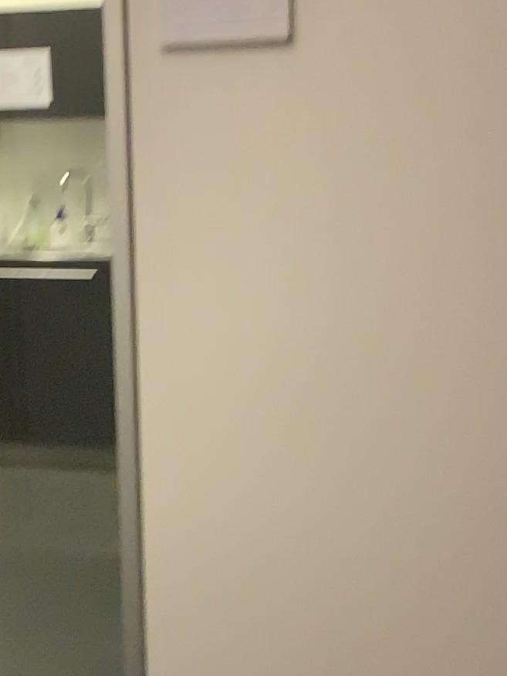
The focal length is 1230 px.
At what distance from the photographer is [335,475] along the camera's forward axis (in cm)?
203

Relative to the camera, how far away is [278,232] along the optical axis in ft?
6.51

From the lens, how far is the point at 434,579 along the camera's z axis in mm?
2017

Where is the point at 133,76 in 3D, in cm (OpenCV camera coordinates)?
(-19, -42, 199)

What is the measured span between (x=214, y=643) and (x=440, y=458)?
20.4 inches

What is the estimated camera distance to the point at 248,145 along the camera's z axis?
1.97m

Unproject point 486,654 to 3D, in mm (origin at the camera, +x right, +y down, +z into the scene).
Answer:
(379, 517, 2017)

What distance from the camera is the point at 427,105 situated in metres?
1.90

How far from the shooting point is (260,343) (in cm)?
202

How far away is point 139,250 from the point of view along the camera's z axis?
203 centimetres

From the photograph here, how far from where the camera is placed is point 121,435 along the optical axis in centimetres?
211

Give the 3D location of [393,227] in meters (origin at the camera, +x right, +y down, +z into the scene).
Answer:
(0.22, -0.17, 1.94)

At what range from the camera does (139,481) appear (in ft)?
6.90
